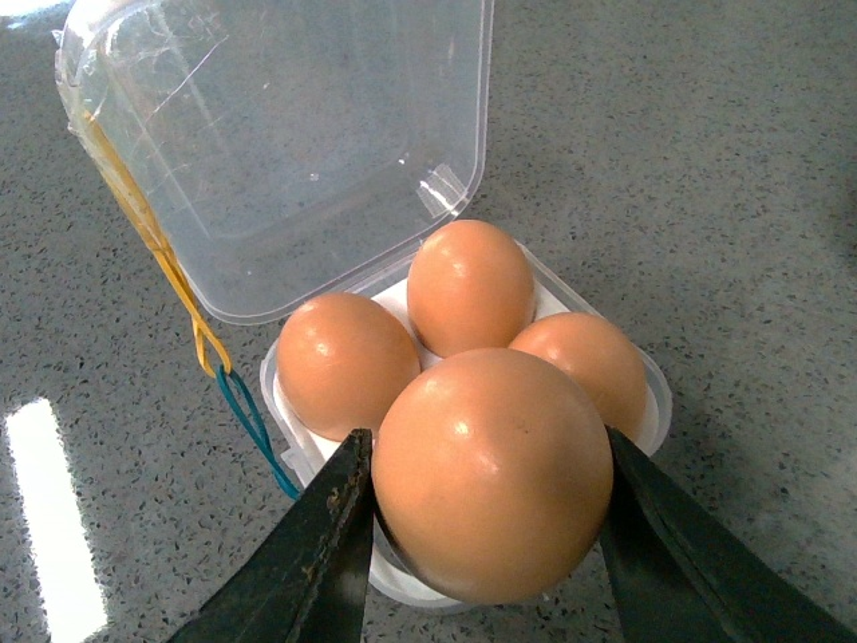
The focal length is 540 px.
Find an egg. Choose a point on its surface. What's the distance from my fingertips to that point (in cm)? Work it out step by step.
Where the fingertips would meet: at (471, 447), depth ≈ 10.0 cm
Egg: at (493, 473), depth ≈ 7.6 cm
Forward = object depth − fingertip depth = 7.6 − 10.0 = -2.4 cm
Right of the fingertips ≈ 0.1 cm
Down from the fingertips ≈ -0.2 cm
Total distance = √(forward² + right² + down²) = √((-2.4)² + 0.1² + (-0.2)²) = 2.4 cm
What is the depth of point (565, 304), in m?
0.177
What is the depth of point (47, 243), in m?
0.275
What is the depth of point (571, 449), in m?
0.079
